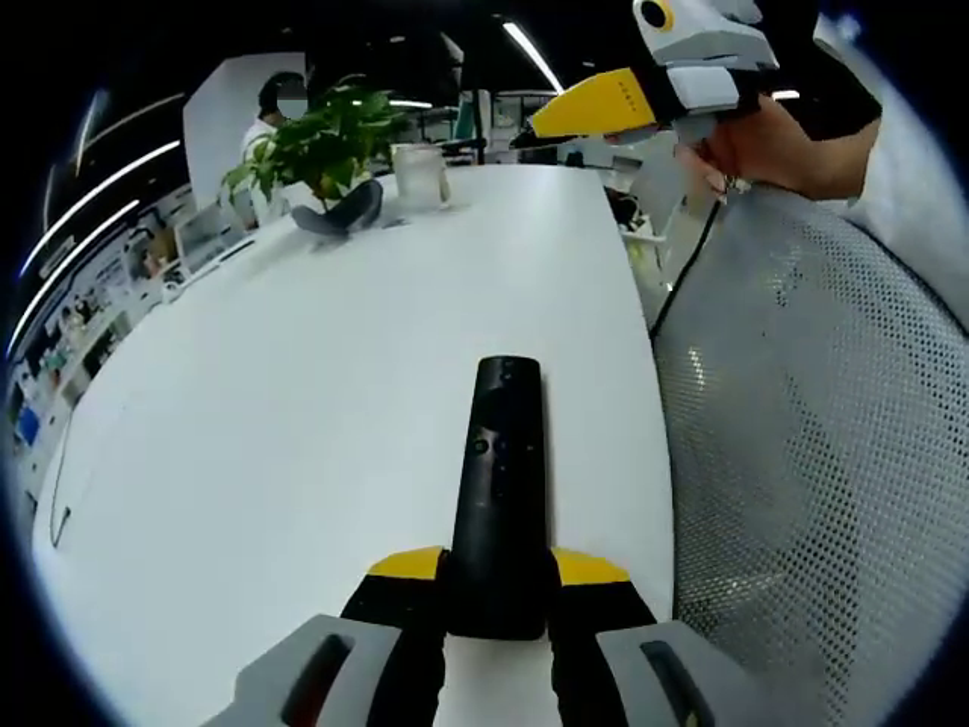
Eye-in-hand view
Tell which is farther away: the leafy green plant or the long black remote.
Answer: The leafy green plant.
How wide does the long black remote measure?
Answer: About 3.5cm.
